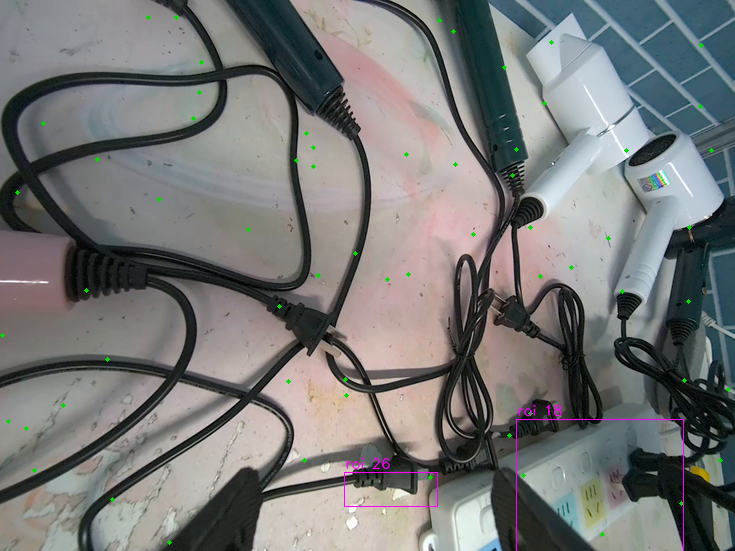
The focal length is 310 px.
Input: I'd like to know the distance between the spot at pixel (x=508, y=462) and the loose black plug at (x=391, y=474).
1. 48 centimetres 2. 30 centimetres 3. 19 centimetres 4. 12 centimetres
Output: 4
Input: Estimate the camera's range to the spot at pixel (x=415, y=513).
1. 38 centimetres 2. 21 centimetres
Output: 2
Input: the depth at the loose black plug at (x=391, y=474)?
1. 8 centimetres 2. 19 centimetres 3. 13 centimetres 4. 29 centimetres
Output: 2
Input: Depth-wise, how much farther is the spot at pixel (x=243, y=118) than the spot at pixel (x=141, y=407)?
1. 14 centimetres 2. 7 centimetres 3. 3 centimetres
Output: 2
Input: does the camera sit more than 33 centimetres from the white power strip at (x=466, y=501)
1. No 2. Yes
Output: 1
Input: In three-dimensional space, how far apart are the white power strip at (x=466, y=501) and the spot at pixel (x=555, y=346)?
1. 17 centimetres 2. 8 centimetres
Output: 1
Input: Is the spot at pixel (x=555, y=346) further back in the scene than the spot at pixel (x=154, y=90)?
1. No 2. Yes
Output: 2
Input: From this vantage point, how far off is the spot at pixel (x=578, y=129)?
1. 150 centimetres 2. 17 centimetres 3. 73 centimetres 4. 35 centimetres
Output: 4
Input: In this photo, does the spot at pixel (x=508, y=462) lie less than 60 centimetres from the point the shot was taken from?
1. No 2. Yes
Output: 2
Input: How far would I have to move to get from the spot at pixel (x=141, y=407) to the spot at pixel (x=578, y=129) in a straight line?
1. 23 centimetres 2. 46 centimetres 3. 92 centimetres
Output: 2
